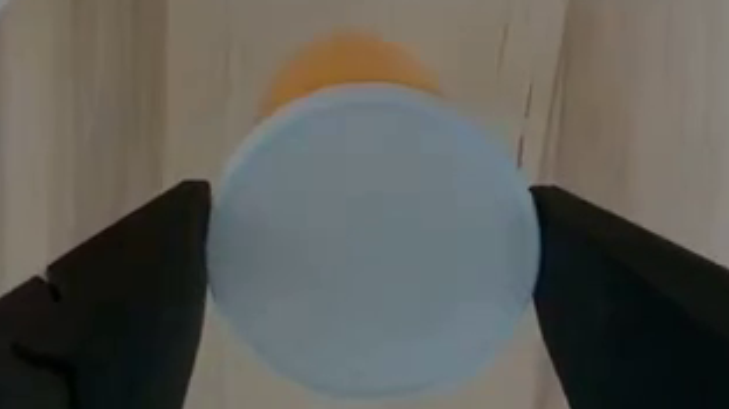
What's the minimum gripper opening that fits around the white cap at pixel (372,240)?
4.4 cm, roughly.

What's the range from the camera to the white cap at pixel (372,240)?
It's roughly 10.1 cm from the lens.

